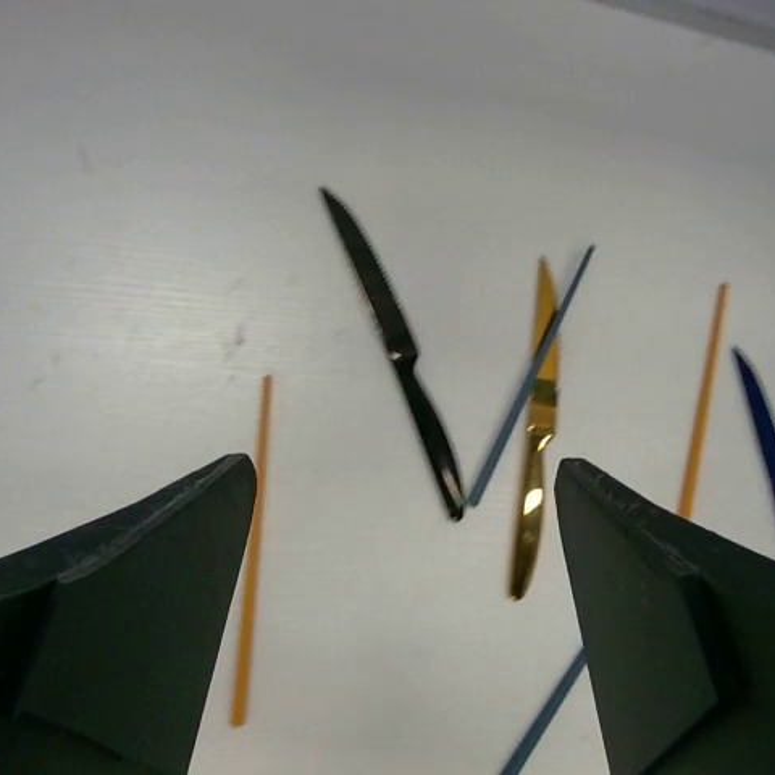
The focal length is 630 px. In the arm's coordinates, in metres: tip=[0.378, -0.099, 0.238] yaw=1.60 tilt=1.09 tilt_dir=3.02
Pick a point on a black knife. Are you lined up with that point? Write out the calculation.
Black knife: pixel (397, 352)
Going straight down, the gripper lands at: (315, 495)
Offset right in the image ~ 0.046 m
Offset up in the image ~ 0.085 m
Image right, in the arm's axes = (cos(yaw), sin(yaw)) = (cos(1.60), sin(1.60)) = (-0.029, 1.000)
Image up, in the arm's axes = (-sin(yaw), cos(yaw)) = (-1.000, -0.029)
Move = offset right * image right + offset up * image up = 0.046 * (-0.029, 1.000) + 0.085 * (-1.000, -0.029) = (-0.086, 0.044) m
Goal = tip + move = (0.378, -0.099) + (-0.086, 0.044) = (0.292, -0.055) m
Distance to move = sqrt((-0.086)**2 + 0.044**2) = 0.097 m
Lined up (within 0.02 m)? 0.097 >= 0.02, so no
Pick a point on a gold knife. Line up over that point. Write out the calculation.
Gold knife: pixel (535, 436)
Going straight down, the gripper lands at: (315, 495)
Offset right in the image ~ 0.135 m
Offset up in the image ~ 0.037 m
Image right, in the arm's axes = (cos(yaw), sin(yaw)) = (cos(1.60), sin(1.60)) = (-0.029, 1.000)
Image up, in the arm's axes = (-sin(yaw), cos(yaw)) = (-1.000, -0.029)
Move = offset right * image right + offset up * image up = 0.135 * (-0.029, 1.000) + 0.037 * (-1.000, -0.029) = (-0.041, 0.134) m
Goal = tip + move = (0.378, -0.099) + (-0.041, 0.134) = (0.337, 0.035) m
Distance to move = sqrt((-0.041)**2 + 0.134**2) = 0.140 m
Lined up to begin with (within 0.02 m)? 0.140 >= 0.02, so no
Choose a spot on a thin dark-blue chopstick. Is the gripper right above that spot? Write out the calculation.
Thin dark-blue chopstick: pixel (532, 375)
Going straight down, the gripper lands at: (315, 495)
Offset right in the image ~ 0.133 m
Offset up in the image ~ 0.076 m
Image right, in the arm's axes = (cos(yaw), sin(yaw)) = (cos(1.60), sin(1.60)) = (-0.029, 1.000)
Image up, in the arm's axes = (-sin(yaw), cos(yaw)) = (-1.000, -0.029)
Move = offset right * image right + offset up * image up = 0.133 * (-0.029, 1.000) + 0.076 * (-1.000, -0.029) = (-0.080, 0.131) m
Goal = tip + move = (0.378, -0.099) + (-0.080, 0.131) = (0.298, 0.032) m
Distance to move = sqrt((-0.080)**2 + 0.131**2) = 0.153 m
Lined up (within 0.02 m)? 0.153 >= 0.02, so no
